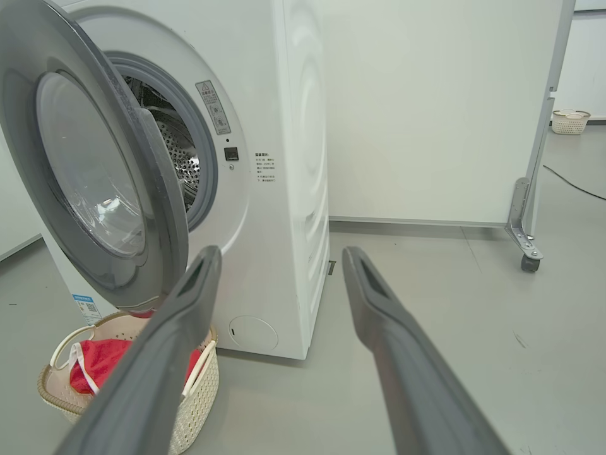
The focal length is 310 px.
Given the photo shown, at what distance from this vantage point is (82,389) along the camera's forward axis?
51.4 cm

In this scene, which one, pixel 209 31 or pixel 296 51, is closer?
pixel 209 31

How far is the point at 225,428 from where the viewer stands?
1.755 ft

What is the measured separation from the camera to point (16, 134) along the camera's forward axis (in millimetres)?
481

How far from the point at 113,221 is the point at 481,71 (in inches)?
37.78

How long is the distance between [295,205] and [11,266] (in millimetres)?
1303

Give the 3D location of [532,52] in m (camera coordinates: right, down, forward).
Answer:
(0.565, -0.433, 0.805)

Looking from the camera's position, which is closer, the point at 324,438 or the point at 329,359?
the point at 324,438

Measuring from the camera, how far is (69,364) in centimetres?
51.3

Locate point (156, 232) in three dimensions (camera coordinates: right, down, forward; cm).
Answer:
(-17.3, 0.6, 34.9)

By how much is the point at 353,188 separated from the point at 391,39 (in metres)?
0.441

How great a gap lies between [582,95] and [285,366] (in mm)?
3146

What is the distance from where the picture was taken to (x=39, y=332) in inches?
30.01

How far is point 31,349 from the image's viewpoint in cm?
70.9

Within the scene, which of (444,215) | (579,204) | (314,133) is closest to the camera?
(314,133)

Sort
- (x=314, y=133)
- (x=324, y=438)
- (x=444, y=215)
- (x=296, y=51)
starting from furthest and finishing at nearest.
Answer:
(x=444, y=215)
(x=314, y=133)
(x=324, y=438)
(x=296, y=51)

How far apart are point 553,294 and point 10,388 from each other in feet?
4.335

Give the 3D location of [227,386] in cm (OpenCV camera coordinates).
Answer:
(-15.1, 31.8, 60.8)

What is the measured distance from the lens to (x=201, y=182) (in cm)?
49.5

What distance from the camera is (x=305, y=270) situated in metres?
0.584

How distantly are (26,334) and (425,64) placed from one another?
1309 mm

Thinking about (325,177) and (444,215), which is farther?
(444,215)

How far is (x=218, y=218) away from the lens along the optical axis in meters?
0.526
